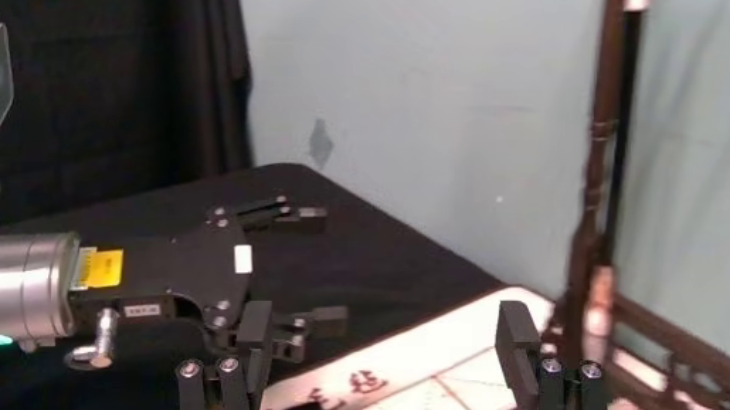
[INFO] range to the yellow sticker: 31 cm
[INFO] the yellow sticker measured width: 2 cm
